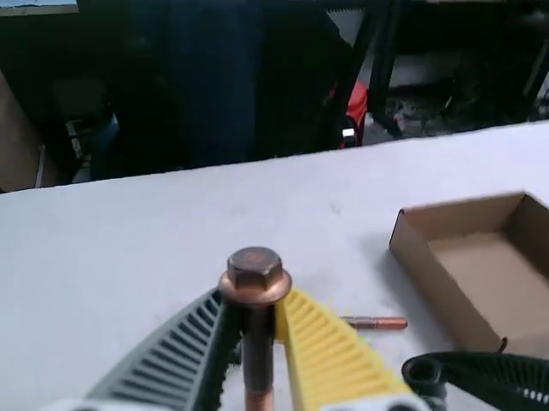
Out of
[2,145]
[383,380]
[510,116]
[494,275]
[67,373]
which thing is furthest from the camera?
[510,116]

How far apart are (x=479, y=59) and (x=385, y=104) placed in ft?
1.713

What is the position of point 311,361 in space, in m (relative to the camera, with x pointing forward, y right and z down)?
(0.086, 0.008, 0.034)

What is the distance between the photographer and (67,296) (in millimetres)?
344

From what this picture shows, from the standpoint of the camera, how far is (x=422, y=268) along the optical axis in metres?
0.343

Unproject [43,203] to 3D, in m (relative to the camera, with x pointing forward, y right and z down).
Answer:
(0.452, -0.271, -0.004)

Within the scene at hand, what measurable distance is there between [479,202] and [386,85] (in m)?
2.007

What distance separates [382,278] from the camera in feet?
1.196

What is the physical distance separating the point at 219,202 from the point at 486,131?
0.433 meters

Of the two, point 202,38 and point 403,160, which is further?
point 403,160

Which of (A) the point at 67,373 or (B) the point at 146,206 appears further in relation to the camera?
(B) the point at 146,206

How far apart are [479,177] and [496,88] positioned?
1840 millimetres

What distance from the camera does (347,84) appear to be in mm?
707

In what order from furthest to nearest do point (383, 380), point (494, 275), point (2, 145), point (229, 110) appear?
point (2, 145), point (229, 110), point (494, 275), point (383, 380)

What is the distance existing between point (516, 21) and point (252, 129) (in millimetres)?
1877

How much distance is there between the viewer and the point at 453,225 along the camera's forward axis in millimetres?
396

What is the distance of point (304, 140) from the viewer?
751 millimetres

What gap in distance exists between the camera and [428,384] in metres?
0.174

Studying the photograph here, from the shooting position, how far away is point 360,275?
366 mm

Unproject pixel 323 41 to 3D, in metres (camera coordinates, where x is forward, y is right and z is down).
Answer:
(0.606, 0.075, -0.258)

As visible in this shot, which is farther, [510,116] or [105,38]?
[510,116]

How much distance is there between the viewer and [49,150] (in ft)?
4.307

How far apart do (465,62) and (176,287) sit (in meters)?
2.298
